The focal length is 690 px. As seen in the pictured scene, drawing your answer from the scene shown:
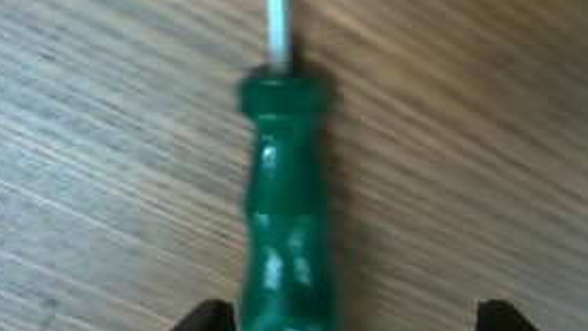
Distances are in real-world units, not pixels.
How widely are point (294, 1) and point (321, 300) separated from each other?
0.057 metres

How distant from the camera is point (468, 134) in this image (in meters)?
0.133

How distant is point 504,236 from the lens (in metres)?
0.141

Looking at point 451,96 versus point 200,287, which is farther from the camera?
point 200,287

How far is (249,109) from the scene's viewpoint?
123mm

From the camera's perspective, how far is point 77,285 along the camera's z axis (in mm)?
159

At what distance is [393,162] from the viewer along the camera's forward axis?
0.450ft

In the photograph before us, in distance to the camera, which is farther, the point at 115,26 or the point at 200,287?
the point at 200,287

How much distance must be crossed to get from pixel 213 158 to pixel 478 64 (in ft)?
0.183

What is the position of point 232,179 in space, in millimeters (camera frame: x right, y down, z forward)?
(-12, 2, 143)

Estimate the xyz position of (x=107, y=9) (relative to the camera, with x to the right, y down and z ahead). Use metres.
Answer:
(-0.035, -0.030, 0.131)

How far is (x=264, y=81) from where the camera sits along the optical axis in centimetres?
12.2

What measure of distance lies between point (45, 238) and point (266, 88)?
6.5 cm

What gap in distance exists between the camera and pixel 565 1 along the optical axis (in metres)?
0.119

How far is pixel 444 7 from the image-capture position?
0.123 metres

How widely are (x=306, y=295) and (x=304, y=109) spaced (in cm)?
3.6

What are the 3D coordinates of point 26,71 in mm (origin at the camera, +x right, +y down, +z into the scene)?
(-52, -19, 139)

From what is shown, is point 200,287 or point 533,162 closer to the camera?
point 533,162

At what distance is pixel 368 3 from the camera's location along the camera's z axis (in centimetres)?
12.4

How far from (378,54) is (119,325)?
0.085m

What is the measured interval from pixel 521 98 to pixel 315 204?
0.044 metres
